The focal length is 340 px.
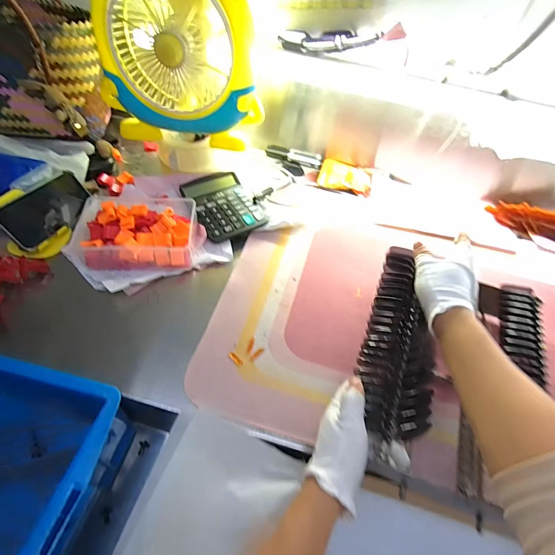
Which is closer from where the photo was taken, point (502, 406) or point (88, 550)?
point (502, 406)

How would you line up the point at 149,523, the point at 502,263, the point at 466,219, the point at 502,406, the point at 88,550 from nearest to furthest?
the point at 502,406 < the point at 149,523 < the point at 88,550 < the point at 502,263 < the point at 466,219

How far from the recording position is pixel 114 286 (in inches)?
19.27

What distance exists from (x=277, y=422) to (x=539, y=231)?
66.6 cm

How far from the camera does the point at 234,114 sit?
1.888ft

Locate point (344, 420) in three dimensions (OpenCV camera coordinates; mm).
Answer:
(69, 148, 349)

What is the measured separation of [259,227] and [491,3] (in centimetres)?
50.0

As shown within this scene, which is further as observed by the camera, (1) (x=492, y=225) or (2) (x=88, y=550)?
(1) (x=492, y=225)

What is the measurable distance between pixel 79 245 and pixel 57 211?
904 millimetres

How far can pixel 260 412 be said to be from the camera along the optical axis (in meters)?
0.433

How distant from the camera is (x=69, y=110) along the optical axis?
642 millimetres

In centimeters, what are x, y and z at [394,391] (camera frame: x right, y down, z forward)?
(13.4, 13.1, 38.7)

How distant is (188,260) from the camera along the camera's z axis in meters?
0.547

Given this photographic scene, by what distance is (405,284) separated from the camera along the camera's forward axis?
1.554 feet

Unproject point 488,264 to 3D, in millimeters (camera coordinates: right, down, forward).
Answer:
(410, -26, 655)

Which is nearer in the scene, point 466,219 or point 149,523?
point 149,523

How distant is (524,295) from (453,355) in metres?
0.197

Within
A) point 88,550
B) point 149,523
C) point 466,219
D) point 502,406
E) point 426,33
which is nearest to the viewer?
point 502,406

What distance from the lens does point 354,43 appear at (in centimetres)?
59.6

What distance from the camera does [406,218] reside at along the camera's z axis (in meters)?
0.699

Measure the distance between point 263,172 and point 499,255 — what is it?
0.509 metres

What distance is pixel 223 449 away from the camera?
398 mm

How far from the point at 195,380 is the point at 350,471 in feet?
0.714
